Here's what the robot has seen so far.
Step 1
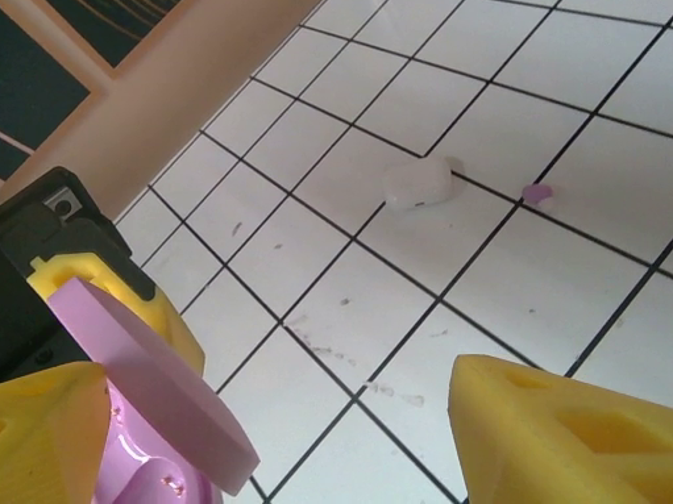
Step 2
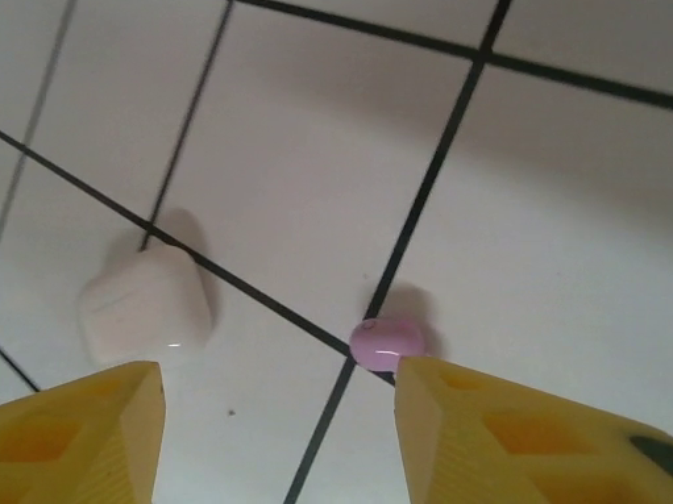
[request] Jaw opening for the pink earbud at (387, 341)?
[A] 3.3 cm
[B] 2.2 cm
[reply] B
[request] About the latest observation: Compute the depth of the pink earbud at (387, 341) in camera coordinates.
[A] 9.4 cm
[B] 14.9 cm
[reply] B
